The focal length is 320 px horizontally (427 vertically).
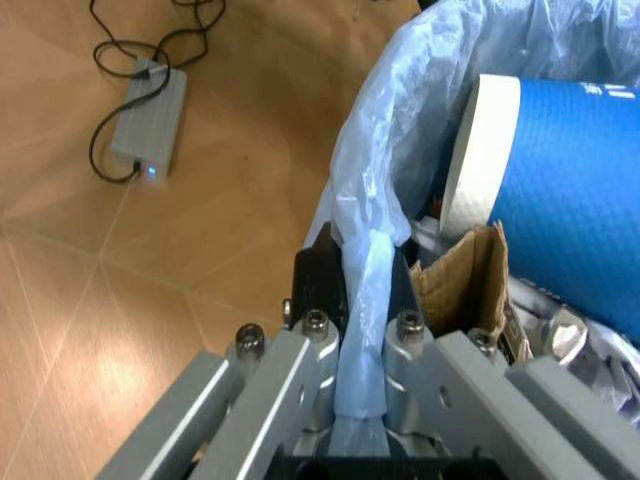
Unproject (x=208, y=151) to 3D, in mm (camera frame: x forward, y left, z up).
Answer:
(940, 315, 194)

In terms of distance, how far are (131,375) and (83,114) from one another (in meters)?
0.530

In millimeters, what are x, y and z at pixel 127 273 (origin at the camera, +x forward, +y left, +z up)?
(768, 451, -58)

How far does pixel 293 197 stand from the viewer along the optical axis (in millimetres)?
994

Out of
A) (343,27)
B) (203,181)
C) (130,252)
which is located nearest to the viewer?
(130,252)

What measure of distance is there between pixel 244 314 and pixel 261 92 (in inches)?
22.16

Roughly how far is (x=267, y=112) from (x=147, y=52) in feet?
1.220

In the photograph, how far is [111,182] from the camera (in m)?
0.817

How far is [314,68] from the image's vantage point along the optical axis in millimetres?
1194

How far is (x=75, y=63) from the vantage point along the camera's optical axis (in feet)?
2.882

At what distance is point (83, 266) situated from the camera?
2.428 ft

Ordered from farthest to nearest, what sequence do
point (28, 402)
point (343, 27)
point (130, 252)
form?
point (343, 27) > point (130, 252) > point (28, 402)

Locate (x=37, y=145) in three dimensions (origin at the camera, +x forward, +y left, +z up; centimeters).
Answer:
(78.2, 67.9, 17.3)

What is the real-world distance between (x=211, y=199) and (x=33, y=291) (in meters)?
0.414

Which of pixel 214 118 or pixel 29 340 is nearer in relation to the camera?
pixel 29 340

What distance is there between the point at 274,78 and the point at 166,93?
0.364 m

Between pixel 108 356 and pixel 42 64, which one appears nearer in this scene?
pixel 108 356

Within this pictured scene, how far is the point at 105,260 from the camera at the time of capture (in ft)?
2.495

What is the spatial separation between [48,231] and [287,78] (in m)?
0.766

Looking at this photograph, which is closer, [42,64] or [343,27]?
[42,64]

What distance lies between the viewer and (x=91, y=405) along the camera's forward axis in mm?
667

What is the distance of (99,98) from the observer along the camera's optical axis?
871 mm

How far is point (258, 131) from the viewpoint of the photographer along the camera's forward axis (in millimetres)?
1023
